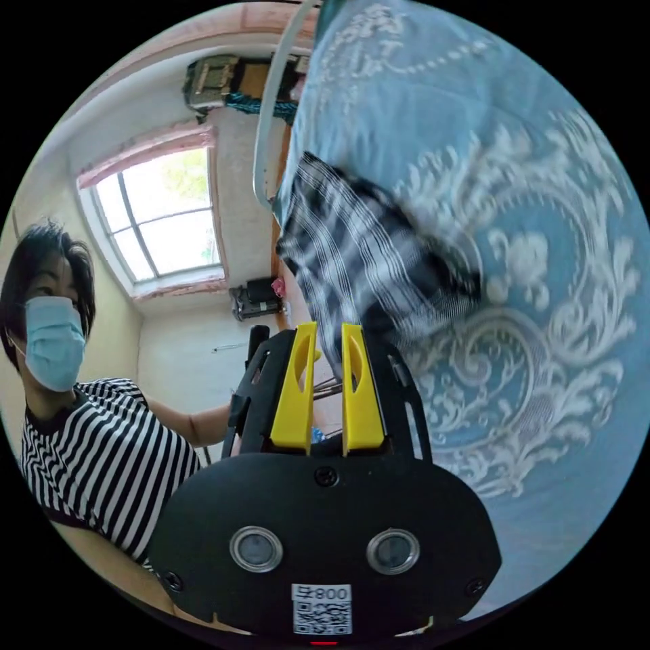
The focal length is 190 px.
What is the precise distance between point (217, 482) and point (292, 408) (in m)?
0.038

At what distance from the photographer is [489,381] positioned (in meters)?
0.113

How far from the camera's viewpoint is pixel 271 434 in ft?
0.197

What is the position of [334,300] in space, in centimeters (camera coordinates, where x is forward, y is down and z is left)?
(26.6, -4.2, -1.7)

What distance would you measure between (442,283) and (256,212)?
2.696 metres

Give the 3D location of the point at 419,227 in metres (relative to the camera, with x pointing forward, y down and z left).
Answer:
(0.148, -0.096, -0.090)

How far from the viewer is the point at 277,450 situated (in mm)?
58

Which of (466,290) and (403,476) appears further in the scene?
(466,290)

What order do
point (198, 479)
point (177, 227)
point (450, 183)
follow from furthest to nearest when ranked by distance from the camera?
point (177, 227), point (450, 183), point (198, 479)

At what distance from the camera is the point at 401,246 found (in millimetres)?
144

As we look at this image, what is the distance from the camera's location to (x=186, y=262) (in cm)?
249.2

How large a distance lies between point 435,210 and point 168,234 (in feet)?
10.480

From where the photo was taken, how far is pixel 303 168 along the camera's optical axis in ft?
0.782

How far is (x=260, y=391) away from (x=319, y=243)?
0.880ft

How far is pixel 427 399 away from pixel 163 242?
3.332 metres

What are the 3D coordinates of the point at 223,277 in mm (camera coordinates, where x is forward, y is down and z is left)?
(2792, -879, 1641)

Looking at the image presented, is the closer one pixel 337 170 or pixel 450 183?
pixel 450 183

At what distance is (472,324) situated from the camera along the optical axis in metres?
0.122

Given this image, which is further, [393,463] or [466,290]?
[466,290]

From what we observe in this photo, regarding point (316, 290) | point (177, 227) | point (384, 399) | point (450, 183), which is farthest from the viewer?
point (177, 227)

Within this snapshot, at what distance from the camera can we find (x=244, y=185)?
175.1cm

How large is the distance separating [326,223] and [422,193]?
0.155 meters

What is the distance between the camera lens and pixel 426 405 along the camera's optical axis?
0.176 m
